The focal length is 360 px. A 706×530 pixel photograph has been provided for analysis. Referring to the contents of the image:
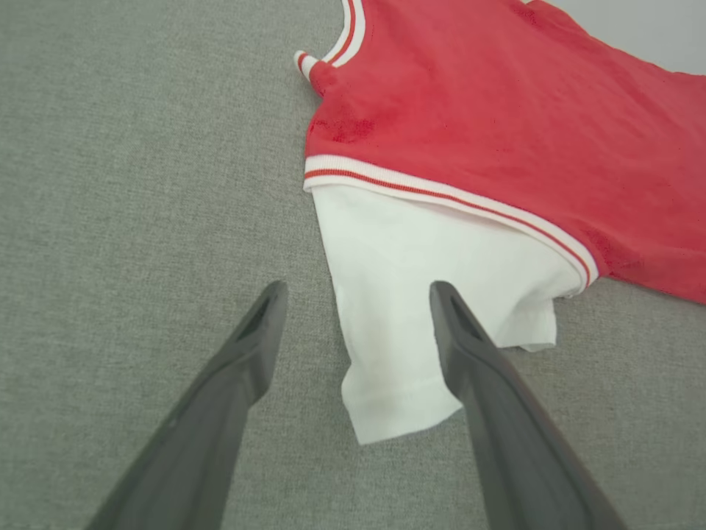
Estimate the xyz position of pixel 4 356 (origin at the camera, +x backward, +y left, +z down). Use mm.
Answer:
(-122, 123, 32)

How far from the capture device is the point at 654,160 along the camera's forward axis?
245 mm

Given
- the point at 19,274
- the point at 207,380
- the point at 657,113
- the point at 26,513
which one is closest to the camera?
the point at 207,380

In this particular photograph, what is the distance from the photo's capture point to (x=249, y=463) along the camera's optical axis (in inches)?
5.13

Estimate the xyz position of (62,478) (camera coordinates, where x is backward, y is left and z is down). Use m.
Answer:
(-0.115, 0.096, 0.071)

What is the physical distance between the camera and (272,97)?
186 millimetres

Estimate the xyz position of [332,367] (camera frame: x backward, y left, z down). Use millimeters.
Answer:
(-146, 8, 41)

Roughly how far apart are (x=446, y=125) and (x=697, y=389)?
0.199 m

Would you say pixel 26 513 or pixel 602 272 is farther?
pixel 602 272

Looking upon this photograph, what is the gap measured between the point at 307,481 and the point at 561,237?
150 millimetres

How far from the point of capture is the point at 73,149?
15.1cm

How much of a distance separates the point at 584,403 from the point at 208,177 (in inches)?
7.97

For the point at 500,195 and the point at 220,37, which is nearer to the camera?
the point at 500,195

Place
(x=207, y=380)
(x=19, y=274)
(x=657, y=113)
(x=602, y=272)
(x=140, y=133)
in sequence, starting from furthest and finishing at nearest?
(x=657, y=113) > (x=602, y=272) > (x=140, y=133) > (x=19, y=274) > (x=207, y=380)

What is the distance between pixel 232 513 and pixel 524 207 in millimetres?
179

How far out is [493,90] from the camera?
0.229m

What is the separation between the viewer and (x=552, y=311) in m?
0.160

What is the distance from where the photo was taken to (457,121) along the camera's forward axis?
0.669 ft

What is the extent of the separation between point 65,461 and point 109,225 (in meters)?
0.086

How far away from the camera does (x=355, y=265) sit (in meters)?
0.156

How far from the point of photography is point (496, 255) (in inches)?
6.25

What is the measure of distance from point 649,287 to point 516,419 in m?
0.190

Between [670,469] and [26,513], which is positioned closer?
[26,513]
